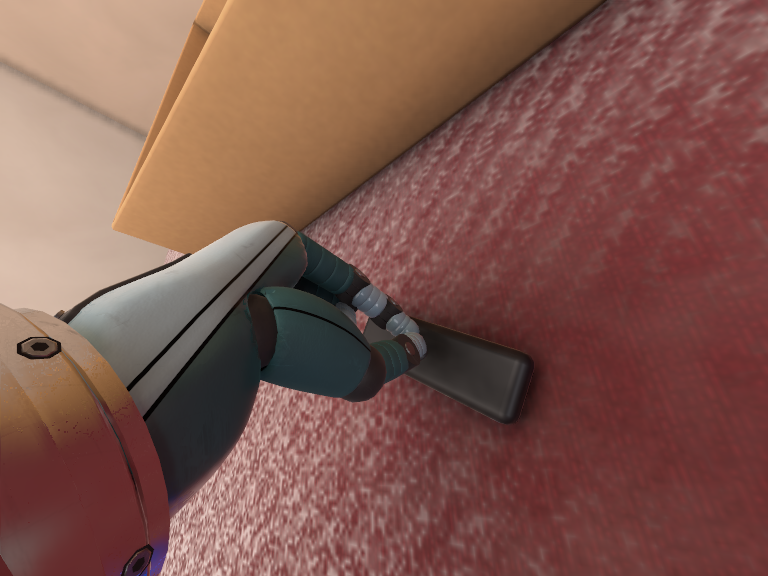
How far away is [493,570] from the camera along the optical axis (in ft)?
0.409

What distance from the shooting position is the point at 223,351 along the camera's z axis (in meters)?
0.063

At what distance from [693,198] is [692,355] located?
0.055 meters

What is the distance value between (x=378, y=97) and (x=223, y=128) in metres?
0.103

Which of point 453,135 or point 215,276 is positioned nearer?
point 215,276

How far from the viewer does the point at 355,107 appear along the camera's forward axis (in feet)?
0.680

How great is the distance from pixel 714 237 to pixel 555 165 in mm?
69

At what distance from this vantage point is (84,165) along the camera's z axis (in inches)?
42.45

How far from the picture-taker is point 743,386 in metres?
0.095

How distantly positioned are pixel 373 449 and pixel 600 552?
0.106m

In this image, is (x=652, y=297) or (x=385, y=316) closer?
(x=652, y=297)

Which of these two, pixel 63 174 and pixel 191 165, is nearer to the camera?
pixel 191 165

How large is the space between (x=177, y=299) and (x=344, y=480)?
0.166 metres

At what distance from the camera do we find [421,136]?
228 millimetres

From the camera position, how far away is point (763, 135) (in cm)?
10.9

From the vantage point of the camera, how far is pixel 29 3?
88.3 cm

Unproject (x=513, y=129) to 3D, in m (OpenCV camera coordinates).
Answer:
(0.071, -0.086, 0.181)

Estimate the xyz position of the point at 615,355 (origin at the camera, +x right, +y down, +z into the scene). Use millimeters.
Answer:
(83, 24, 118)

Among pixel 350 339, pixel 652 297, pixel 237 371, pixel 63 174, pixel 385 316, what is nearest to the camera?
pixel 237 371

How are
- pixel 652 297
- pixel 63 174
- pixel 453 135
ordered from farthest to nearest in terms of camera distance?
pixel 63 174
pixel 453 135
pixel 652 297

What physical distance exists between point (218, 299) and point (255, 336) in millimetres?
11

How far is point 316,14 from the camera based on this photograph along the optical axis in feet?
0.534

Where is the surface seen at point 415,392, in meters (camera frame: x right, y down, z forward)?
(0.016, 0.055, 0.174)
